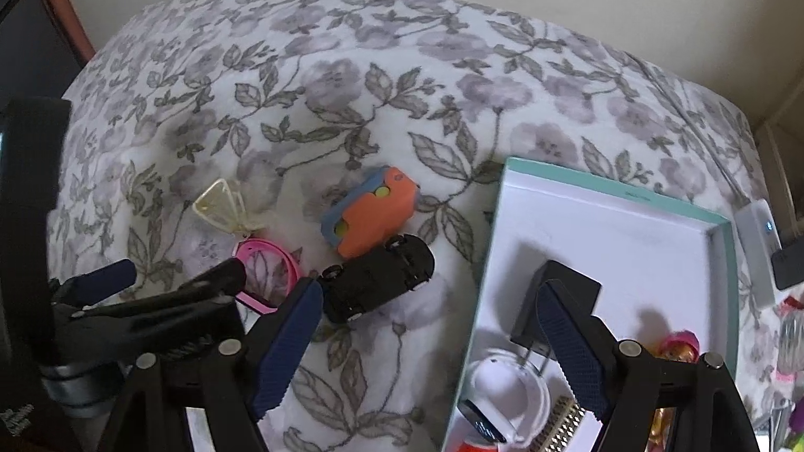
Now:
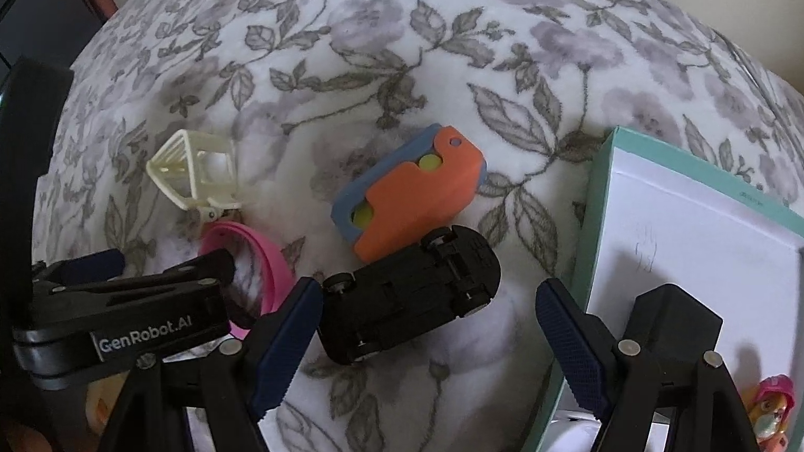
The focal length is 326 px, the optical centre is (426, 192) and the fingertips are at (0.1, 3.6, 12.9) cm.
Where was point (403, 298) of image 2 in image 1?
[377, 278]
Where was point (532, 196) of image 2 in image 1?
[454, 209]
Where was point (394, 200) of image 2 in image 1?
[361, 218]
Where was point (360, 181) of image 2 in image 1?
[337, 207]
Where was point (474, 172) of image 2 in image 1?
[411, 197]
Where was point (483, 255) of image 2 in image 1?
[423, 251]
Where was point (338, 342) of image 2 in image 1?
[335, 311]
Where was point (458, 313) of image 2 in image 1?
[410, 288]
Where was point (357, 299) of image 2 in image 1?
[346, 280]
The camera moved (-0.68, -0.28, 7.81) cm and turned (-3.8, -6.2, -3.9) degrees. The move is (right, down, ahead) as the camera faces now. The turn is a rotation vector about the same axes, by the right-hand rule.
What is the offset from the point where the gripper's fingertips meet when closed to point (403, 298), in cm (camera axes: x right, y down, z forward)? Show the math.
Same point in image 1: (377, 278)
Lens distortion: small
With the camera's turn undone = (377, 278) rotated by (3.8, 6.2, 3.9) degrees = (408, 252)
Disparity in y = 252 - 298 = -46 px
Pixels from centre = 252 - 192 = 60 px
Depth = (focal length × move down - pixels from centre × move ahead) / disparity = (326 × (-0.28) - 60 × 7.81) / (-46) = (-91.28 - 468.6) / (-46) = -559.88 / (-46) = 12.2 cm
Right of the camera = (x - centre x) × depth / focal length = (403 - 426) × 12.2 / 326 = -0.9 cm
Down from the camera = (y - centre y) × depth / focal length = (298 - 192) × 12.2 / 326 = 4.0 cm
Offset = (right, down, depth) - fingertips = (-0.9, 4.0, 12.2) - (0.1, 3.6, 12.9) = (-1.0, 0.4, -0.7) cm
If I closed now, would that point be between the fingertips? yes
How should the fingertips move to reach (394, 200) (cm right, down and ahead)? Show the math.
Same point in image 1: (361, 218)
Lens distortion: small
With the camera's turn undone = (361, 218) rotated by (3.8, 6.2, 3.9) degrees = (396, 193)
Disparity in y = 193 - 200 = -7 px, too small to triangulate
Depth by eye ≈ 13.6 cm
Right of the camera = (x - centre x) × depth / focal length = (394 - 426) × 13.6 / 326 = -1.3 cm
Down from the camera = (y - centre y) × depth / focal length = (200 - 192) × 13.6 / 326 = 0.3 cm
Offset = (right, down, depth) - fingertips = (-1.3, 0.3, 13.6) - (0.1, 3.6, 12.9) = (-1.4, -3.3, 0.7) cm
If I closed now, would that point be between the fingertips? no
